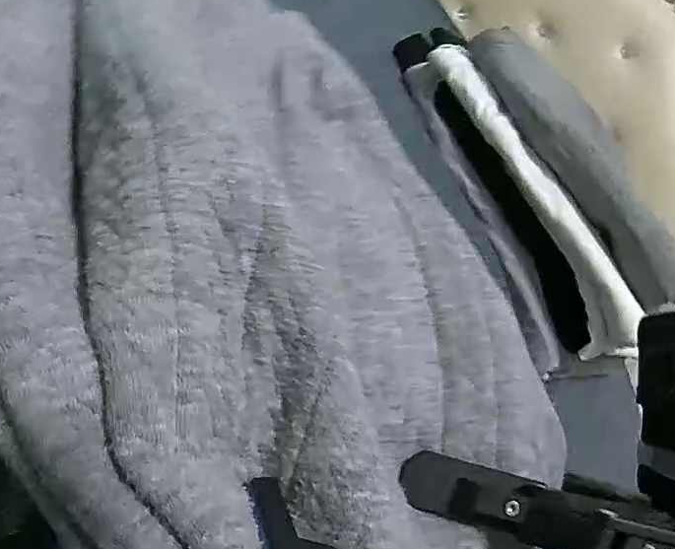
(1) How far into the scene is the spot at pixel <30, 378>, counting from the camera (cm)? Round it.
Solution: 9
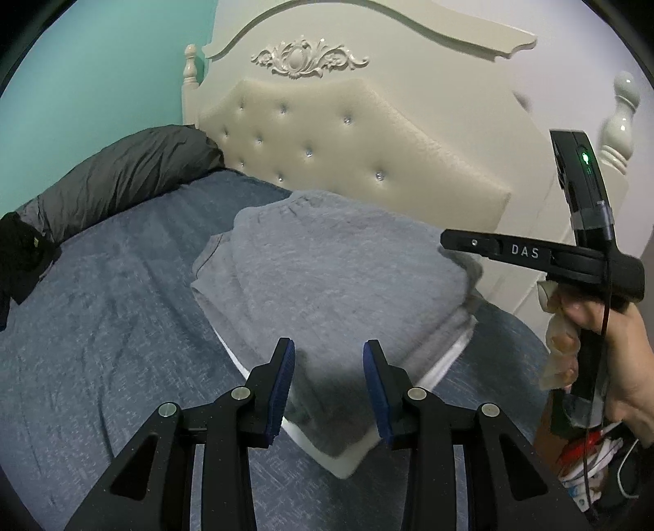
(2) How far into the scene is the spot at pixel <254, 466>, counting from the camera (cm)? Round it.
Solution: 23
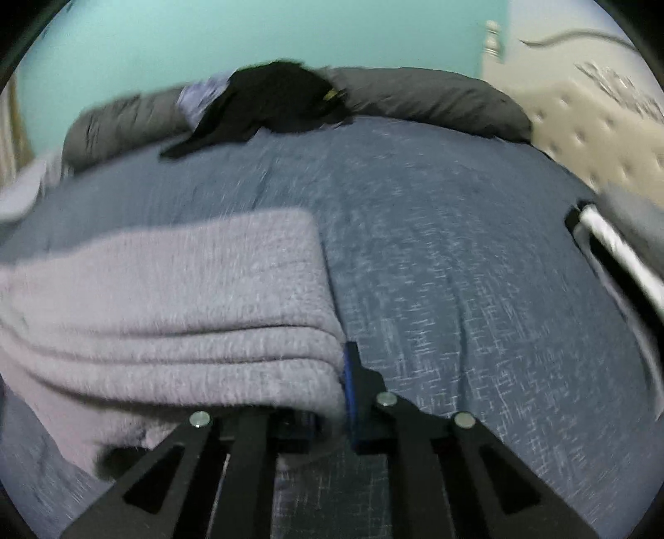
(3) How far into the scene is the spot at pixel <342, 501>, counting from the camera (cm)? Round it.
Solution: 11
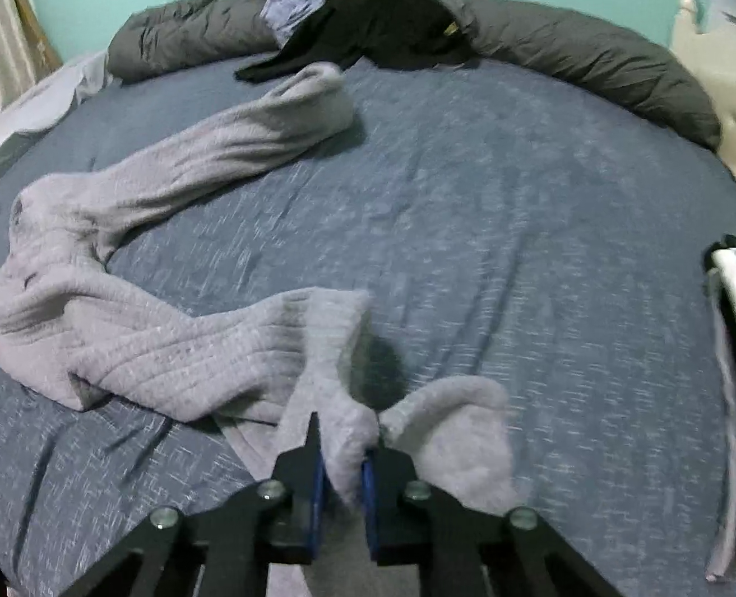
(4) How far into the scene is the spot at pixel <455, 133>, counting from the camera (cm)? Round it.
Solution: 42
